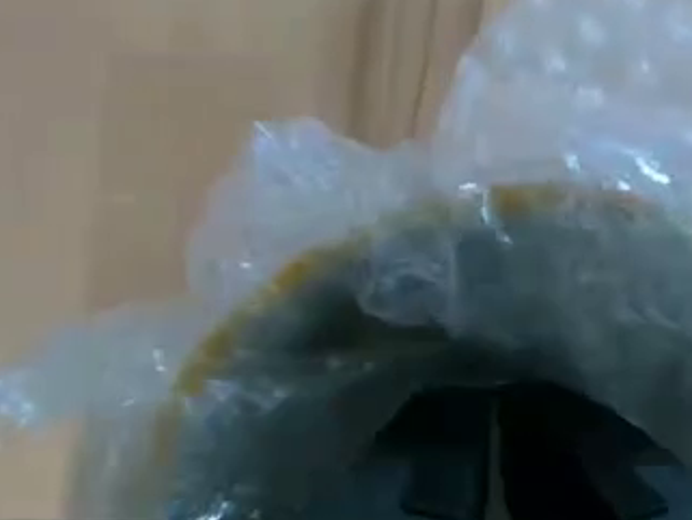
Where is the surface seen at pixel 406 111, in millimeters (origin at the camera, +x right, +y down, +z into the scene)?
(13, -31, 145)

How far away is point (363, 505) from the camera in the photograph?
0.061m

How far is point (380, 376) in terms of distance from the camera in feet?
0.333

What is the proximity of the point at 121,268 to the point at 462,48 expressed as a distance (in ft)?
0.271

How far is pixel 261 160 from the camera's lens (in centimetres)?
14.5

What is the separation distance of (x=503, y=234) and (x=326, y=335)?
0.093 feet

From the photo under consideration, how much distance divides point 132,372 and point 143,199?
3.5 centimetres

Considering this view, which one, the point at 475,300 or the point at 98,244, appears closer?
the point at 475,300

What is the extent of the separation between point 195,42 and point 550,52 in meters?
0.072

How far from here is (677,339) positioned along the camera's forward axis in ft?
0.308

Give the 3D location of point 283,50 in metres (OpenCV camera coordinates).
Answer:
(-0.012, -0.042, 0.145)

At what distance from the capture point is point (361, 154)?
0.145 m

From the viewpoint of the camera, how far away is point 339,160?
0.472 ft

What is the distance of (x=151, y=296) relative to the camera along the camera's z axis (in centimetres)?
14.8

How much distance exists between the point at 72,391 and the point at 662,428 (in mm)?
113

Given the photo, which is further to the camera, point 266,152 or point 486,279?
point 266,152

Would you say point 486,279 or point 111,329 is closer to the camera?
point 486,279

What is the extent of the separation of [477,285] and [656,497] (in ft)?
0.132

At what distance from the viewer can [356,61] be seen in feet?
0.475

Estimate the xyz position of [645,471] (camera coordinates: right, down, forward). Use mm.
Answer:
(29, 21, 64)

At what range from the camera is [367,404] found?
102 millimetres
